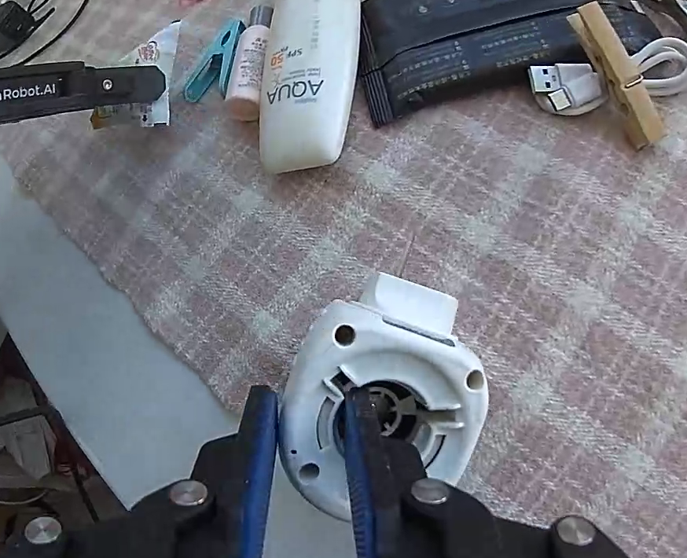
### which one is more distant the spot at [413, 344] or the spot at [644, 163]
spot at [644, 163]

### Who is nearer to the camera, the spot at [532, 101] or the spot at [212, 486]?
spot at [212, 486]

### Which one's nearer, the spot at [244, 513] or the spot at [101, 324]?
spot at [244, 513]

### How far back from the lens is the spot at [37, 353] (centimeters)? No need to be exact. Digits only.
24

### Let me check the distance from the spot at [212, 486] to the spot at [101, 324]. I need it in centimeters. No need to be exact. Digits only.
17

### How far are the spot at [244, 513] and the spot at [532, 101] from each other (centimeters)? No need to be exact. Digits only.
19

